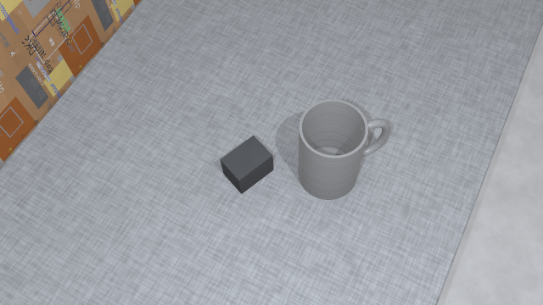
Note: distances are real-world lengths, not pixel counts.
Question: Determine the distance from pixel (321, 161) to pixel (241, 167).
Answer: About 11.0 centimetres.

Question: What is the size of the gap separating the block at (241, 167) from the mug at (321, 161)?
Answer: About 3.0 centimetres.

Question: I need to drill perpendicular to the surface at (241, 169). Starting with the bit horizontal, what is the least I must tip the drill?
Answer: About 90 degrees.

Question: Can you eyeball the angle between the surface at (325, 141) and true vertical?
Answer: About 0 degrees.

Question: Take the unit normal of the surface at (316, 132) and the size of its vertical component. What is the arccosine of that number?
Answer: About 90 degrees.

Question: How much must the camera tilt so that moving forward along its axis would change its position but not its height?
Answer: About 61 degrees.

